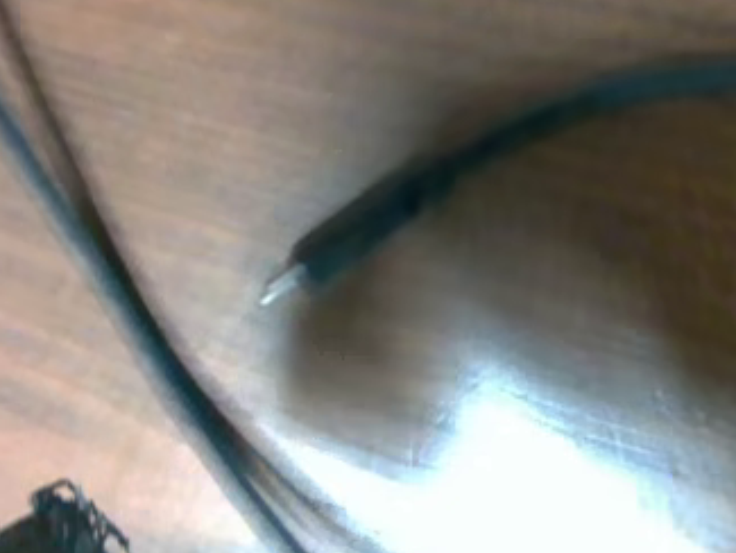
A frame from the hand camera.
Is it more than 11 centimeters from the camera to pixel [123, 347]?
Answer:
yep
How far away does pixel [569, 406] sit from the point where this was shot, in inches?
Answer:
It's about 4.4 inches away.
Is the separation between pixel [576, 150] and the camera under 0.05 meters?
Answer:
nope
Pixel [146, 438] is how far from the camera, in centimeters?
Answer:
Roughly 14.4 centimeters from the viewpoint.
